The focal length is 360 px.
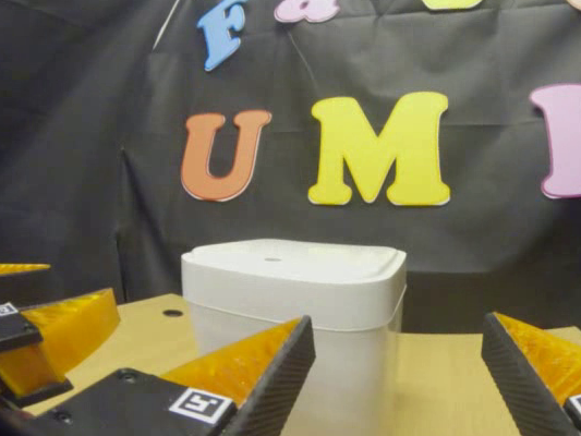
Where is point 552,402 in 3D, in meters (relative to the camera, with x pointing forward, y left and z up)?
(0.064, -0.065, -0.065)

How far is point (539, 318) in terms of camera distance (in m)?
0.61

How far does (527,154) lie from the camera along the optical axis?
23.26 inches

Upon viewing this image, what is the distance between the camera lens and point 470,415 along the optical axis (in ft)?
1.28

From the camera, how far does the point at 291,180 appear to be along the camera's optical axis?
0.90 metres

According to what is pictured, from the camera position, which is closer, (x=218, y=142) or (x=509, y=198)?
(x=509, y=198)

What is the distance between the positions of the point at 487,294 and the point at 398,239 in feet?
0.82

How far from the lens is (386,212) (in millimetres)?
770

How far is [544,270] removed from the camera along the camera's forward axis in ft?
1.94

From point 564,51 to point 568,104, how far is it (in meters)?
0.17

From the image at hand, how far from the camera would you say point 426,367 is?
570mm

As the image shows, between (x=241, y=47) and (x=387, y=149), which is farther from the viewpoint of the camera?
(x=241, y=47)

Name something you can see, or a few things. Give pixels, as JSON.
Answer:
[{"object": "bin", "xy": [348, 370]}]

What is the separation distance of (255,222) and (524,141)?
709 mm

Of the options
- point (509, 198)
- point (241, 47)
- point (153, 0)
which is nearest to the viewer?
point (509, 198)

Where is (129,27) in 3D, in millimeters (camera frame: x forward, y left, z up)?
(1097, 734, 789)

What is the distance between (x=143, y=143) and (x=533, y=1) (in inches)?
52.16

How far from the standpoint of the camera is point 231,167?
985 mm
